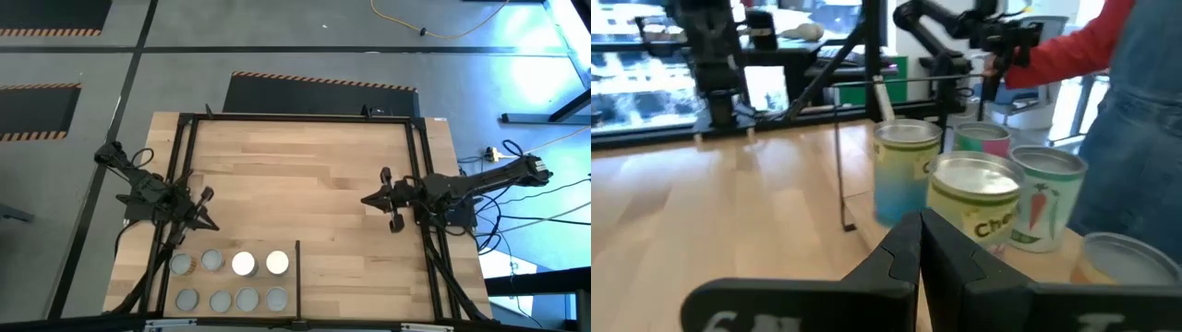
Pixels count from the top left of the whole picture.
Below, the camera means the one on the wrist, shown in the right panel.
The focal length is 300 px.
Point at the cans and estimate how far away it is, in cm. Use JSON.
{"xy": [974, 199], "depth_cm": 18.4}
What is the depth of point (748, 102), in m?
0.743
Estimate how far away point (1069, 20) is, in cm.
254.9
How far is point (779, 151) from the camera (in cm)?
61.0
